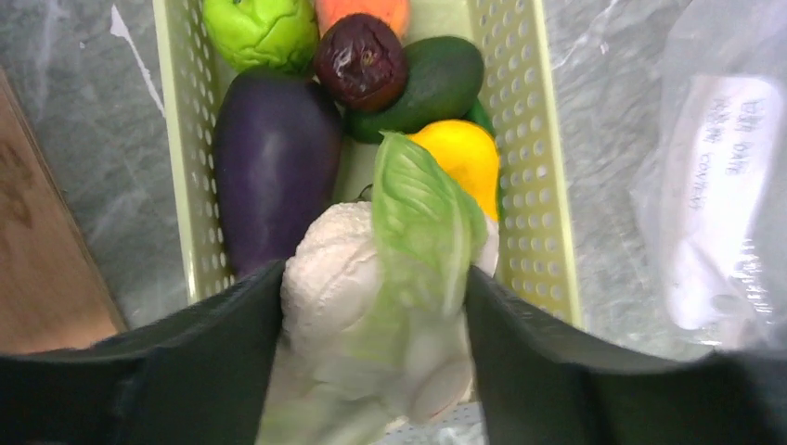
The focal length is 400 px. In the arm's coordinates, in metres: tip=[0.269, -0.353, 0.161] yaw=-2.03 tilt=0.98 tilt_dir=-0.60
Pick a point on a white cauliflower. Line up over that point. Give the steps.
White cauliflower: pixel (342, 297)
Spot straight below the gripper: (376, 271)
Error right in the picture ~ -0.014 m
Error up in the picture ~ -0.007 m
Picture right, in the arm's axes = (cos(yaw), sin(yaw)) = (cos(-2.03), sin(-2.03)) = (-0.443, -0.896)
Picture up, in the arm's axes = (-sin(yaw), cos(yaw)) = (0.896, -0.443)
Move = error right * picture right + error up * picture up = -0.014 * (-0.443, -0.896) + (-0.007) * (0.896, -0.443) = (0.000, 0.016) m
Goal = tip + move = (0.269, -0.353) + (0.000, 0.016) = (0.269, -0.337) m
Length of the move = sqrt(0.000**2 + 0.016**2) = 0.016 m
Lined up already (within 0.02 m)? 0.016 < 0.02, so yes
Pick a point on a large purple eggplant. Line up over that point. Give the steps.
Large purple eggplant: pixel (269, 157)
Spot straight below the gripper: (376, 271)
Error right in the picture ~ -0.047 m
Error up in the picture ~ 0.058 m
Picture right, in the arm's axes = (cos(yaw), sin(yaw)) = (cos(-2.03), sin(-2.03)) = (-0.443, -0.896)
Picture up, in the arm's axes = (-sin(yaw), cos(yaw)) = (0.896, -0.443)
Move = error right * picture right + error up * picture up = -0.047 * (-0.443, -0.896) + 0.058 * (0.896, -0.443) = (0.073, 0.016) m
Goal = tip + move = (0.269, -0.353) + (0.073, 0.016) = (0.342, -0.337) m
Length of the move = sqrt(0.073**2 + 0.016**2) = 0.075 m
Lined up already (within 0.02 m)? 0.075 >= 0.02, so no
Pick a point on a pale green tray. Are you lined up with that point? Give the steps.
Pale green tray: pixel (543, 185)
Spot straight below the gripper: (376, 271)
Error right in the picture ~ 0.113 m
Error up in the picture ~ 0.049 m
Picture right, in the arm's axes = (cos(yaw), sin(yaw)) = (cos(-2.03), sin(-2.03)) = (-0.443, -0.896)
Picture up, in the arm's axes = (-sin(yaw), cos(yaw)) = (0.896, -0.443)
Move = error right * picture right + error up * picture up = 0.113 * (-0.443, -0.896) + 0.049 * (0.896, -0.443) = (-0.006, -0.123) m
Goal = tip + move = (0.269, -0.353) + (-0.006, -0.123) = (0.263, -0.476) m
Length of the move = sqrt((-0.006)**2 + (-0.123)**2) = 0.123 m
Lined up (within 0.02 m)? 0.123 >= 0.02, so no
